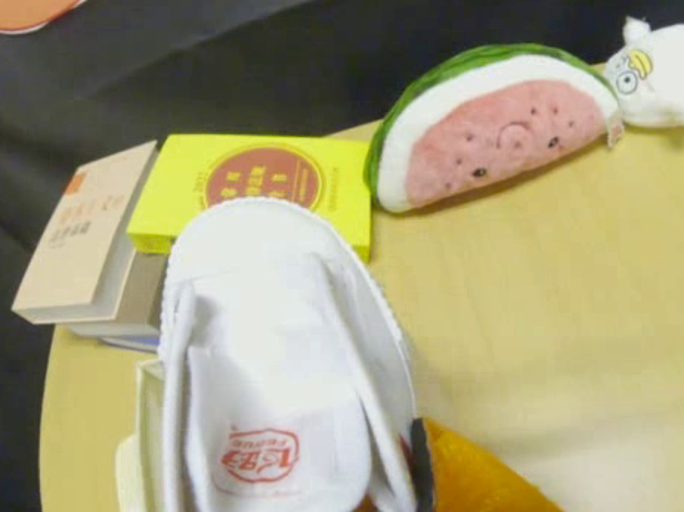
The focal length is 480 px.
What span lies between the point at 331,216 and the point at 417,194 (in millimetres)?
96

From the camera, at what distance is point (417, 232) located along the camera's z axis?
0.525 meters

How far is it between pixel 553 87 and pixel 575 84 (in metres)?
0.029

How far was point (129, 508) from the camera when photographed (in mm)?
391

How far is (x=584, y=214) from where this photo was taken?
18.28 inches

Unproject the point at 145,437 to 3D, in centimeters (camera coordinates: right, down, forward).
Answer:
(-14.5, 15.0, 29.6)

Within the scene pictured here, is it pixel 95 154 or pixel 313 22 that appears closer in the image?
pixel 313 22

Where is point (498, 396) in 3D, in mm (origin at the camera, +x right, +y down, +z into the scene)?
(130, 142, 380)

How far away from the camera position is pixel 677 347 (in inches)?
13.35

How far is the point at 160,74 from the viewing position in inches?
26.41

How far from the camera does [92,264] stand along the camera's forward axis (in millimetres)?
493

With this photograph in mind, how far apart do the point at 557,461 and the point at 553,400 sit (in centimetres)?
6.2

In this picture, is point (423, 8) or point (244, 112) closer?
point (423, 8)

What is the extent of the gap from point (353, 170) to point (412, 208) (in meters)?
0.086

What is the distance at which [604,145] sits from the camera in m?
0.509

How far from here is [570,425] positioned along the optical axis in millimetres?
339

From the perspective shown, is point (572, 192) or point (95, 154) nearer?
point (572, 192)

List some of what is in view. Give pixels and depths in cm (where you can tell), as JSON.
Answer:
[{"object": "white shoe", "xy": [272, 369]}, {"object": "watermelon-slice plush", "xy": [494, 133], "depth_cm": 44.8}, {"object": "tan booklet", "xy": [87, 244], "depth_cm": 52.1}, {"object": "yellow box", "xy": [257, 180], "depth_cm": 52.9}]
